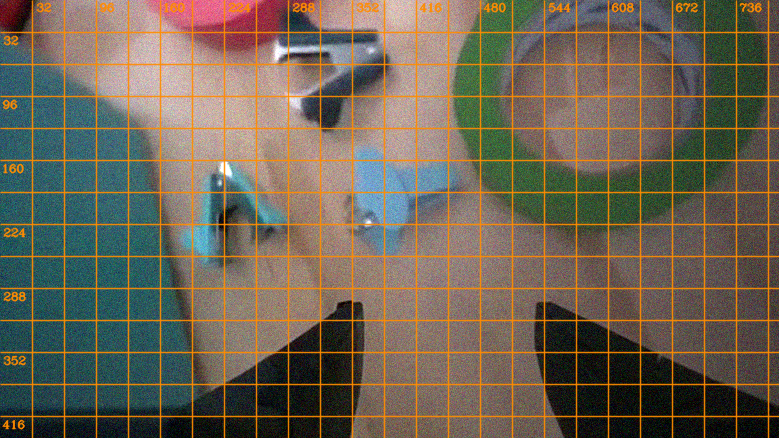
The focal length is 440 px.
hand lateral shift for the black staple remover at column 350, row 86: 42mm left.
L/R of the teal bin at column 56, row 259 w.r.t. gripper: Left.
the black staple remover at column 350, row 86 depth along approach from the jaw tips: 137mm.
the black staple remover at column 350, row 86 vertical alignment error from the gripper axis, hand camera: 57mm up.
